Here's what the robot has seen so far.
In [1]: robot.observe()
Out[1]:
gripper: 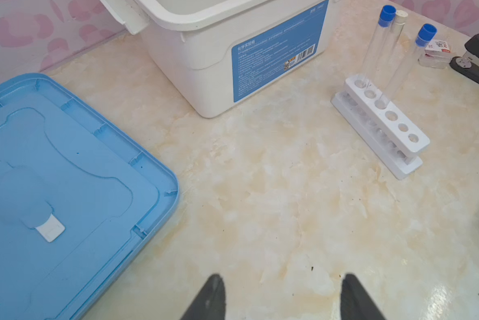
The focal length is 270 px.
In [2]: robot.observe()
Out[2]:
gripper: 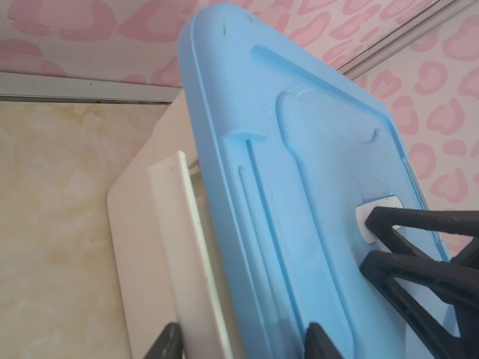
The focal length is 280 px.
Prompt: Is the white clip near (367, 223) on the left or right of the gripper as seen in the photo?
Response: right

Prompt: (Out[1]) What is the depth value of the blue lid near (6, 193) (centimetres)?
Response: 32.2

